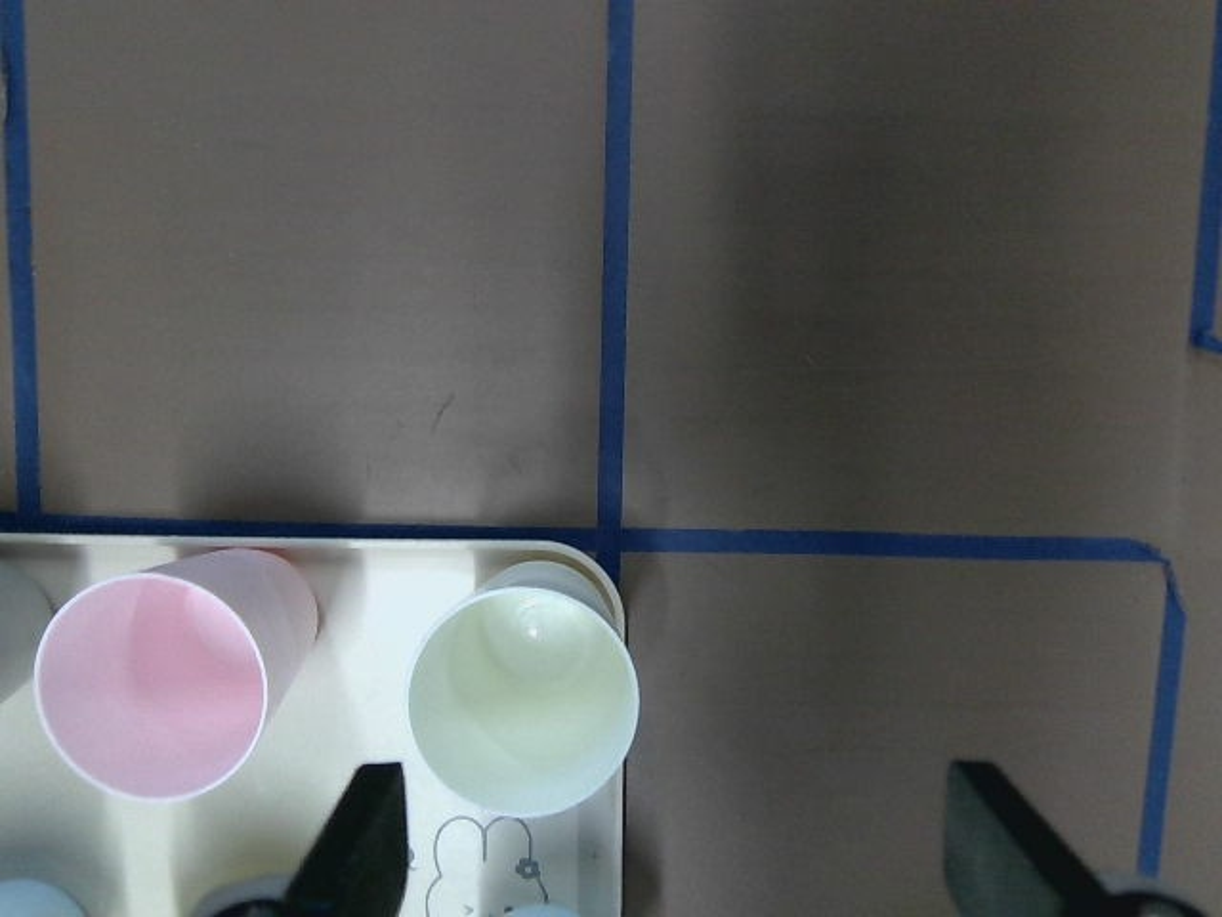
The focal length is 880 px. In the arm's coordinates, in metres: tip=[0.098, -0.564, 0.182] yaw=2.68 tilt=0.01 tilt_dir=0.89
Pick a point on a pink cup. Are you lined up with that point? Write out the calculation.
Pink cup: at (167, 663)
Where the gripper would land: (648, 554)
Gap right in the picture ≈ -0.174 m
Gap up in the picture ≈ -0.030 m
Picture right, in the arm's axes = (cos(yaw), sin(yaw)) = (cos(2.68), sin(2.68)) = (-0.895, 0.445)
Picture up, in the arm's axes = (-sin(yaw), cos(yaw)) = (-0.445, -0.895)
Move = gap right · picture right + gap up · picture up = -0.174 · (-0.895, 0.445) + (-0.030) · (-0.445, -0.895) = (0.169, -0.051) m
Target = tip + move = (0.098, -0.564) + (0.169, -0.051) = (0.267, -0.615) m
Length of the move = √(0.169² + (-0.051)²) = 0.177 m
Lined up (within 0.02 m)? 0.177 ≥ 0.02, so no
